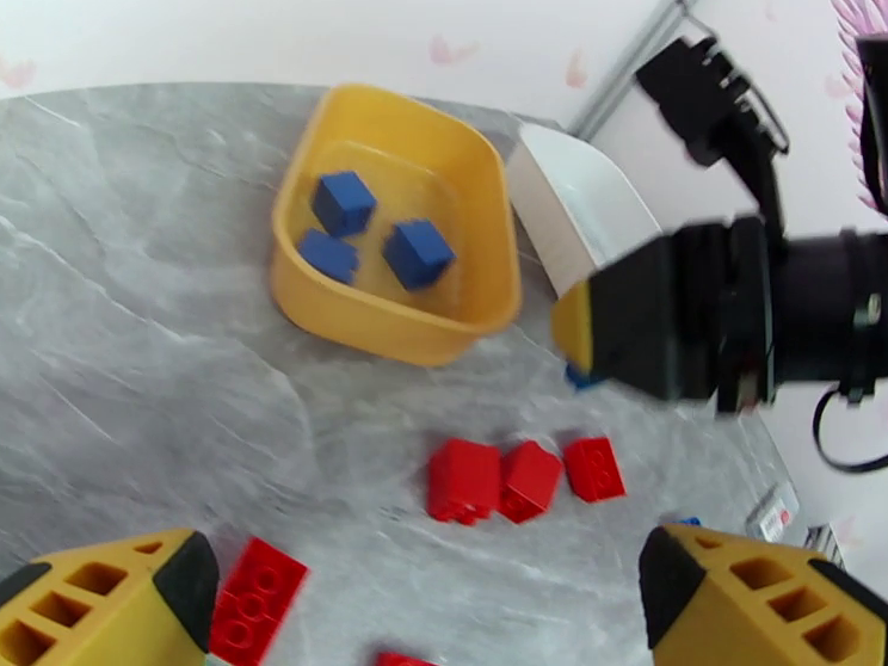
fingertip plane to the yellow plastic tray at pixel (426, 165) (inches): 16.5
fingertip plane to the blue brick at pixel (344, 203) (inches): 11.4
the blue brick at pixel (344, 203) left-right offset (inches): left: 2.5
